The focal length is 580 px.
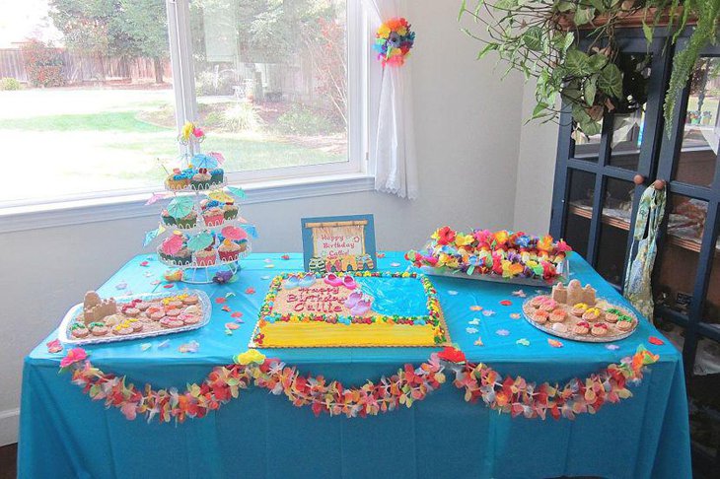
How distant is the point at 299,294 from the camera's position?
1731mm

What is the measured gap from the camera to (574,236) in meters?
2.25

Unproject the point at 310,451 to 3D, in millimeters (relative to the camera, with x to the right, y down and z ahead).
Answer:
(-135, 575, 1578)

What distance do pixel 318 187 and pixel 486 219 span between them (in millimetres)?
998

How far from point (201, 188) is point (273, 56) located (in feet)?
3.17

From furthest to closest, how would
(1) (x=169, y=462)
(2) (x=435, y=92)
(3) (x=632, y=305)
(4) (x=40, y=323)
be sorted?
(2) (x=435, y=92) > (4) (x=40, y=323) > (3) (x=632, y=305) > (1) (x=169, y=462)

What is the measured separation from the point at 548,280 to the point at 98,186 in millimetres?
1785

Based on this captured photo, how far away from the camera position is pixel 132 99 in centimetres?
233

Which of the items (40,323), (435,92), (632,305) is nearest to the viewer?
(632,305)

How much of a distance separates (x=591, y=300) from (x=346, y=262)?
757 mm

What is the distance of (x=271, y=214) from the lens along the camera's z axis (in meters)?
2.61

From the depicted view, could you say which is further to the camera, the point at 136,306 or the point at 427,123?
the point at 427,123

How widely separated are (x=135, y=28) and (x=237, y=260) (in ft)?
3.47

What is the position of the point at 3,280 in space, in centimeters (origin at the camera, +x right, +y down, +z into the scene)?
(-134, 15, 219)

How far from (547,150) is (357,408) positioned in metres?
1.88

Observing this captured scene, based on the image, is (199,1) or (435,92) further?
(435,92)

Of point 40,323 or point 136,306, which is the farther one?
point 40,323

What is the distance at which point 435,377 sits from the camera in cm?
146

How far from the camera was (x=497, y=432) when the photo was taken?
5.15ft

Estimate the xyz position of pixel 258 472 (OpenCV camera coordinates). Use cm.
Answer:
(-28, 63, 159)

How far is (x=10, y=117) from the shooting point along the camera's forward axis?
2188mm

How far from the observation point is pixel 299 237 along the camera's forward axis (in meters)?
2.70

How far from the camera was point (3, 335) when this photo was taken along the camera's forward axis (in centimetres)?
223
